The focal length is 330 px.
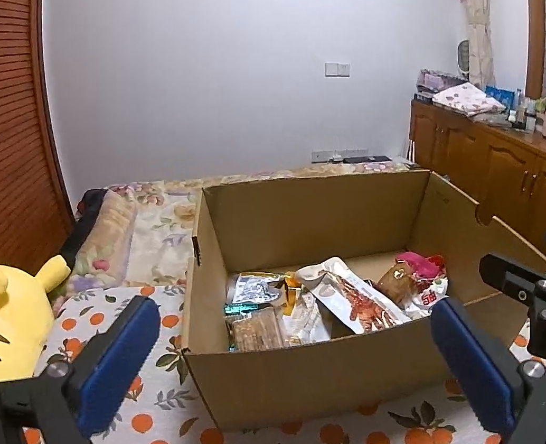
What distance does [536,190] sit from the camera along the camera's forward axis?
1.12 metres

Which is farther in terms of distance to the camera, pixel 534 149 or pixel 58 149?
pixel 58 149

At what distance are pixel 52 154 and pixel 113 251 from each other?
1.662ft

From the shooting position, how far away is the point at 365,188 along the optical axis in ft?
1.31

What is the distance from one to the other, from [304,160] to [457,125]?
3.454ft

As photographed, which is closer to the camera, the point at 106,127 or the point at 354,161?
the point at 106,127

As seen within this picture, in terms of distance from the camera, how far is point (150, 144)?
196.3cm

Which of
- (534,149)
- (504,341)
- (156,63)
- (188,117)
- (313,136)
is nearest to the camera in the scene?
(504,341)

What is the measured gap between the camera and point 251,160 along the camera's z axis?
214.5 cm

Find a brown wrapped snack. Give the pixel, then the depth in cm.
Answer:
(396, 279), 34.8 cm

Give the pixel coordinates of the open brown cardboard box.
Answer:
(319,375)

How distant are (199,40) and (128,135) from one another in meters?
0.75

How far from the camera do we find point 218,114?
195.5 cm

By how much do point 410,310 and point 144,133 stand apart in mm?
1975

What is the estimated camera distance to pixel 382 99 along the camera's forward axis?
2060mm

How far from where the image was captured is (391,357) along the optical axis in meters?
0.20

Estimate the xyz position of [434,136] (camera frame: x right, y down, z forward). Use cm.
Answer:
(105.4, -55.4, 189.2)

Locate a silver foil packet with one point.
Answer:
(252, 286)

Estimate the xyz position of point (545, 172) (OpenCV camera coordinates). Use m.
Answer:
(1.194, -0.203, 1.046)

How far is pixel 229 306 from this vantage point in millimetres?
345
